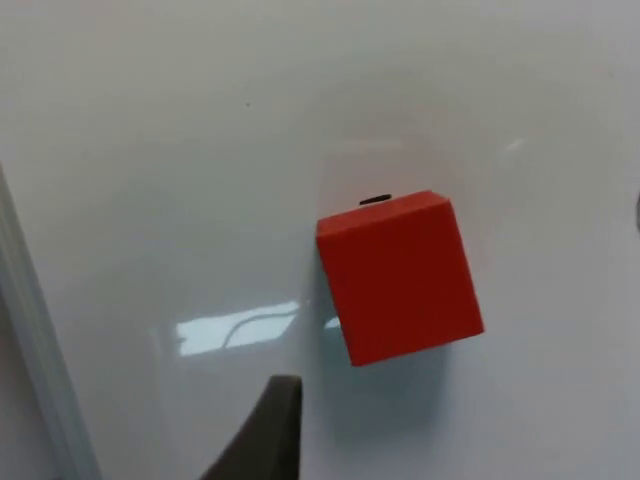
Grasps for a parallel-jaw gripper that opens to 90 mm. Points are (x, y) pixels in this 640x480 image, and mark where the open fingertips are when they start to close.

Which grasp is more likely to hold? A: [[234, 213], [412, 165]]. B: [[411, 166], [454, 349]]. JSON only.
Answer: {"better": "B", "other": "slips"}

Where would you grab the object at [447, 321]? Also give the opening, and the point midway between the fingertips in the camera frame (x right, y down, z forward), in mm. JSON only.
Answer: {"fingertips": [[303, 295], [478, 247]], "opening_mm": 72, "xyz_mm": [29, 6, 244]}

